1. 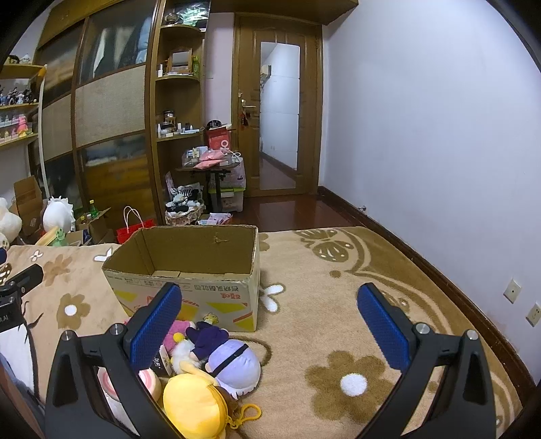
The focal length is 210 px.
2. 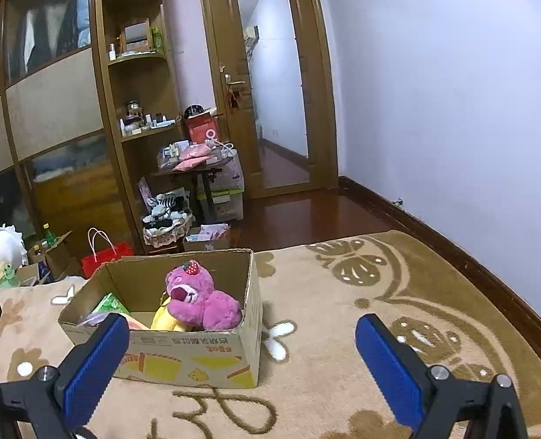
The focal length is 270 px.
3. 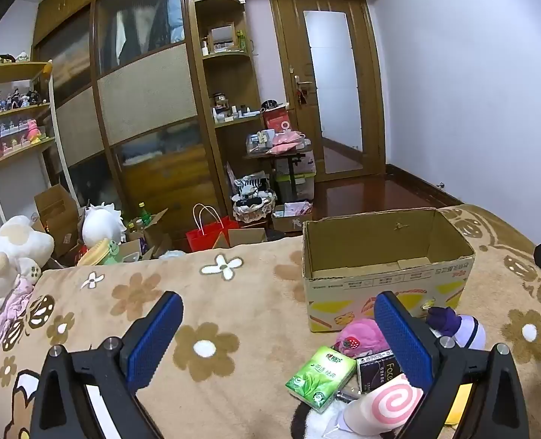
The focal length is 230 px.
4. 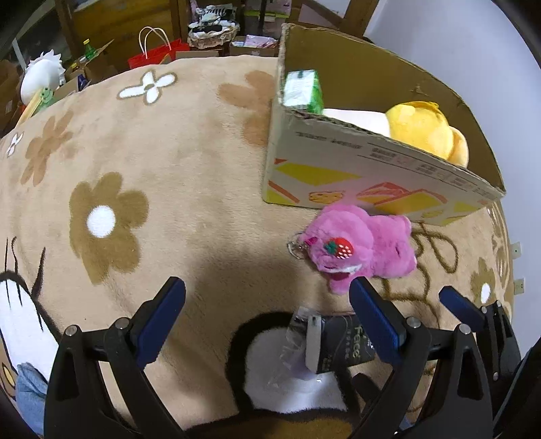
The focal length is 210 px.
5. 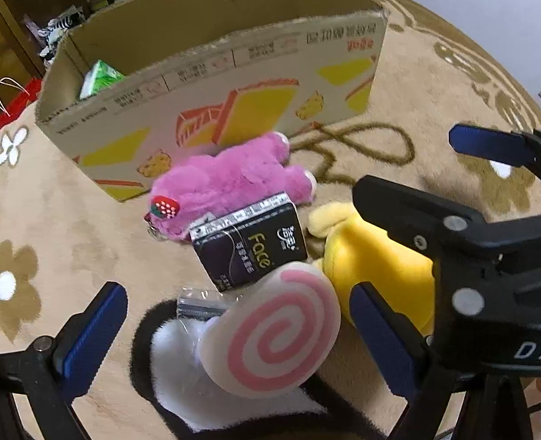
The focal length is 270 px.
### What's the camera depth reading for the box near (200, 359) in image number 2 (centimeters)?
24.5 cm from the camera.

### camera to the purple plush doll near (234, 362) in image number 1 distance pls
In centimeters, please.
It's 19.7 cm away.

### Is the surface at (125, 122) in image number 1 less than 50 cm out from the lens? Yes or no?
No.

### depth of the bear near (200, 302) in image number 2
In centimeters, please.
26.3 cm, roughly.

